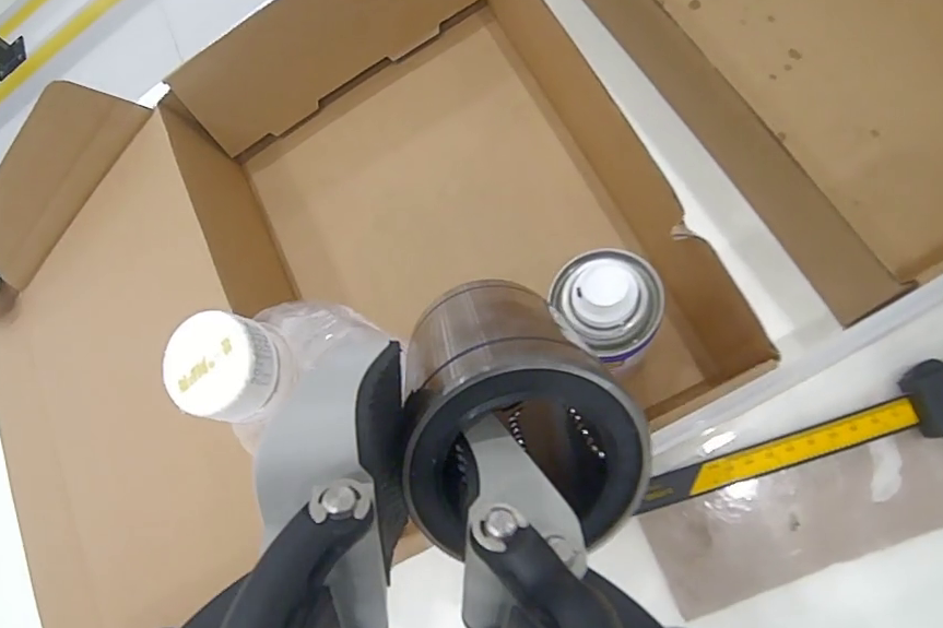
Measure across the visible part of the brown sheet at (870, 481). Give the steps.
Actual size ≈ 4.9 cm
Edges: (858, 448), (893, 545)
Size in the image = √((893 − 858)² + (545 − 448)²) = 103 px
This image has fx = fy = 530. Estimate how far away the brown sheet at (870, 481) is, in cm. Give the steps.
Depth = focal length × actual size / size in the image = 530 × 4.9 / 103 = 25.2 cm
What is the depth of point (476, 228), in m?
0.32
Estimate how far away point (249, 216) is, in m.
0.35
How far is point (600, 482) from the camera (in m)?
0.13
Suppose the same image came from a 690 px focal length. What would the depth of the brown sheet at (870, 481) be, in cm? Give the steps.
Depth = focal length × actual size / size in the image = 690 × 4.9 / 103 = 32.8 cm
